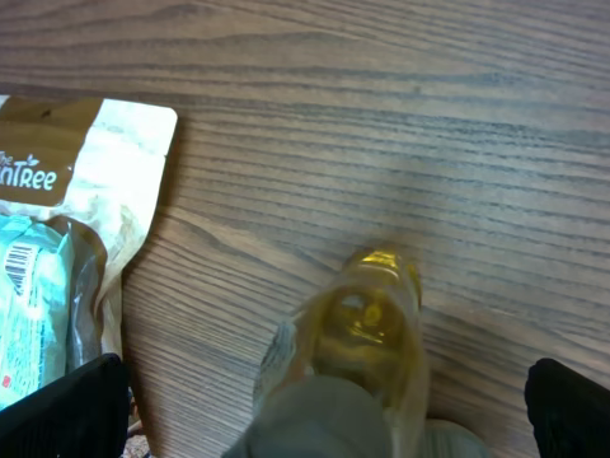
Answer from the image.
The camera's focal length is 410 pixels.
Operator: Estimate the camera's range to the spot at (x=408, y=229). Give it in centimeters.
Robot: 22.0 centimeters
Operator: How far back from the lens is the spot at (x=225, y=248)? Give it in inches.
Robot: 9.7 inches
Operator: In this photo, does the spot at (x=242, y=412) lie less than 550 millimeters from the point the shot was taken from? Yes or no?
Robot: Yes
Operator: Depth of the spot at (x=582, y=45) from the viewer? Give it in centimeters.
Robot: 19.4 centimeters
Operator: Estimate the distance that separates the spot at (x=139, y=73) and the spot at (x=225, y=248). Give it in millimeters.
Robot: 120 millimeters
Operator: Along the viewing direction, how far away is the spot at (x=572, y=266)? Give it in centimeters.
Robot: 19.9 centimeters
